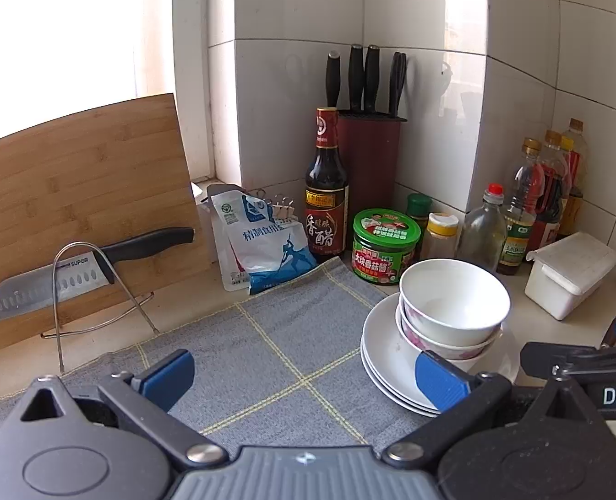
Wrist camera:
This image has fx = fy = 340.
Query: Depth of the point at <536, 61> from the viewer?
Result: 44.8 centimetres
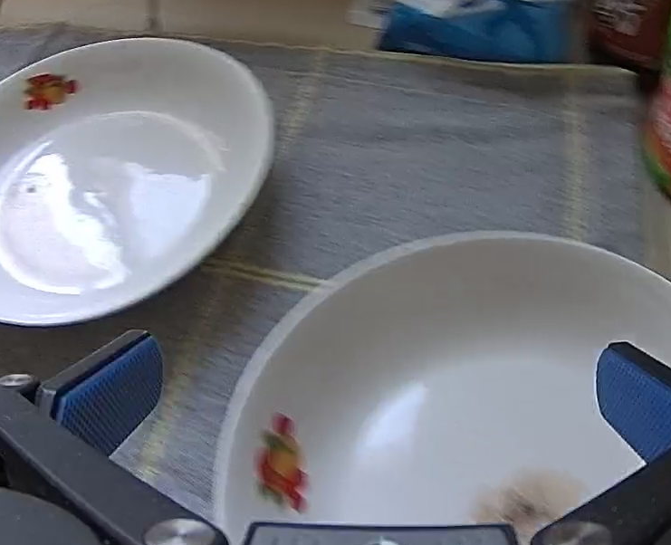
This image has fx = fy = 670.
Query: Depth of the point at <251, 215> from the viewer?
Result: 29.8 centimetres
